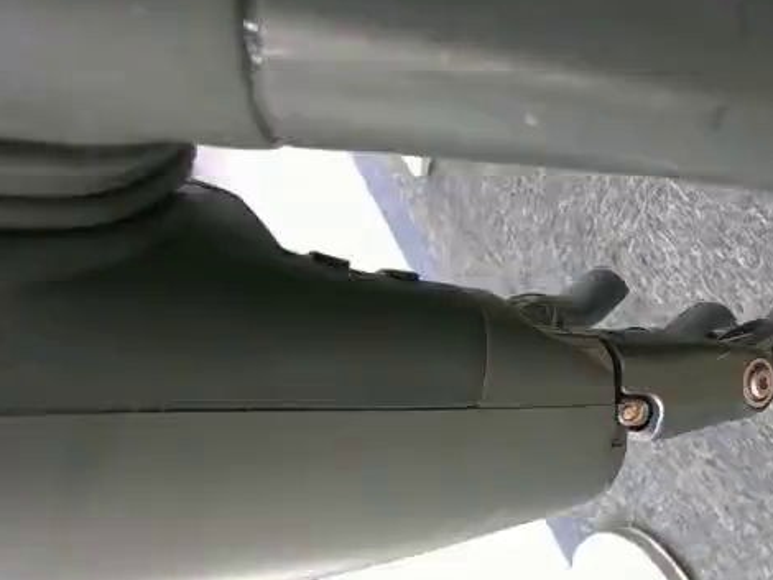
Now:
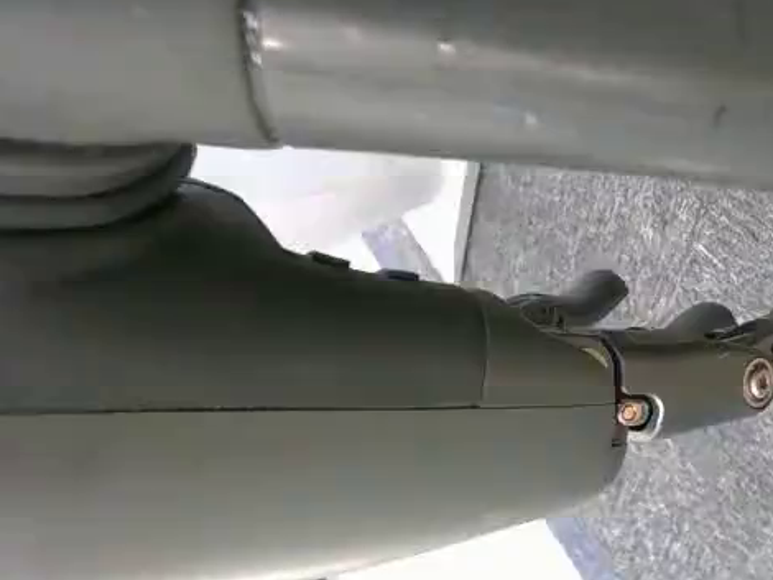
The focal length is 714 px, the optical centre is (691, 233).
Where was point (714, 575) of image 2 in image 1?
[644, 486]
